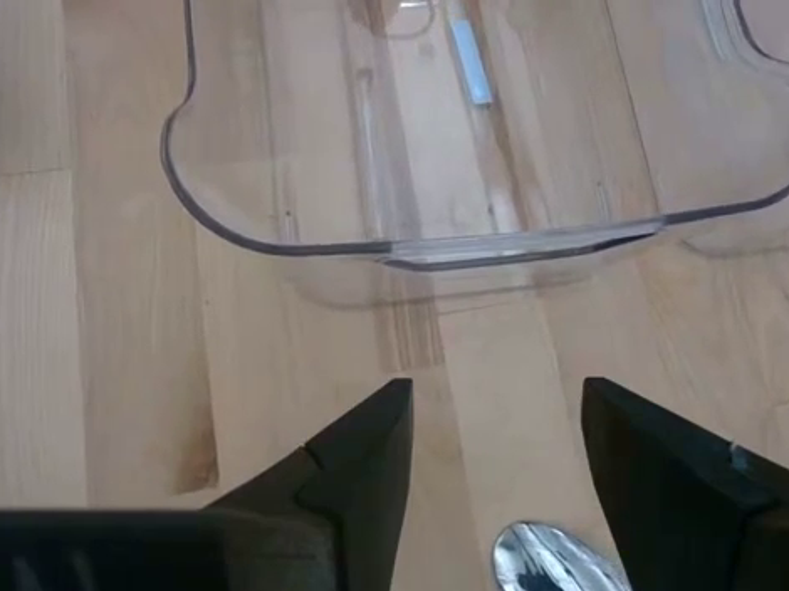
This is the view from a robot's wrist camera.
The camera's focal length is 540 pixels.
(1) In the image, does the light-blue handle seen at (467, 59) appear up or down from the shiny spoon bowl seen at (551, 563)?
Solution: up
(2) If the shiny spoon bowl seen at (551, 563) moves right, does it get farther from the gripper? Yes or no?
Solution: yes
